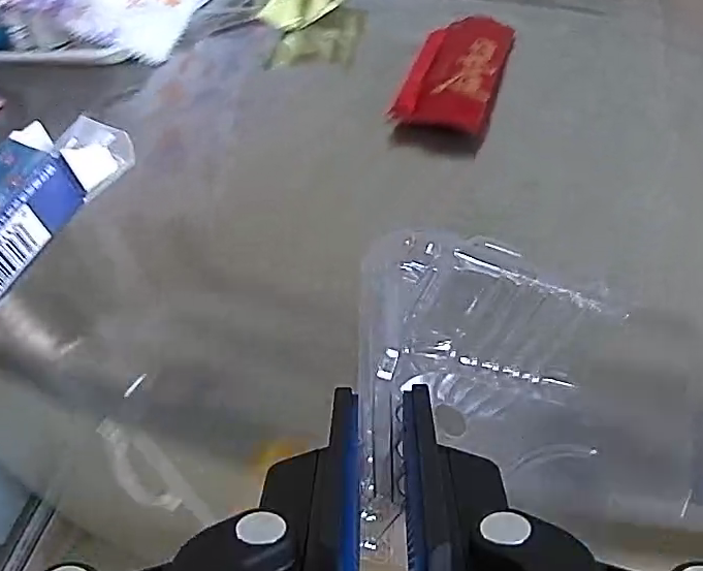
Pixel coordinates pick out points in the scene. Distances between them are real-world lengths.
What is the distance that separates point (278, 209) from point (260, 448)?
0.137m

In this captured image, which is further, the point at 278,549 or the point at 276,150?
the point at 276,150

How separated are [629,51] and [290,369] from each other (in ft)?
1.101

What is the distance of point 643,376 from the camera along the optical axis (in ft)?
0.772

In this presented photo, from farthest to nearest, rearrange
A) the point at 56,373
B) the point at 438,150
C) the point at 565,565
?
the point at 438,150 → the point at 56,373 → the point at 565,565

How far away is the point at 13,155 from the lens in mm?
182

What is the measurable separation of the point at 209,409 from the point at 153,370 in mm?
36

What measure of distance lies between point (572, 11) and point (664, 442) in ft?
1.236

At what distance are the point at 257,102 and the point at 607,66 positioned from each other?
0.242m

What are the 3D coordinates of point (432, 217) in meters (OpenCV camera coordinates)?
(0.040, -0.034, 0.313)

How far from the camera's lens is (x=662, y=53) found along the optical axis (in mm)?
402

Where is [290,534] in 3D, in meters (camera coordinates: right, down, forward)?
(-0.009, 0.034, 0.081)

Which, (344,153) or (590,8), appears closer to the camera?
(344,153)

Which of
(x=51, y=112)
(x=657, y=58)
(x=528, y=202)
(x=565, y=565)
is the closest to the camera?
(x=565, y=565)

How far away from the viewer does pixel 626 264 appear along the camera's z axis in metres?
0.276

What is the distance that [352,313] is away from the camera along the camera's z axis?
0.912ft

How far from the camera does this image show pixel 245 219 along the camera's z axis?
32.9cm

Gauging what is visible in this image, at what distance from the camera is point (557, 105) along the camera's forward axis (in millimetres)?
366

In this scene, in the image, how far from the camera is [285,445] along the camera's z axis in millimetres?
239

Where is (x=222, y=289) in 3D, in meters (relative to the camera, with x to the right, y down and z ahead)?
(-0.061, 0.002, 0.297)

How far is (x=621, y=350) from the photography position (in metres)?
0.245

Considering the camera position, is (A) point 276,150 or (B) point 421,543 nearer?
(B) point 421,543

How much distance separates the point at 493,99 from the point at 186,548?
344mm
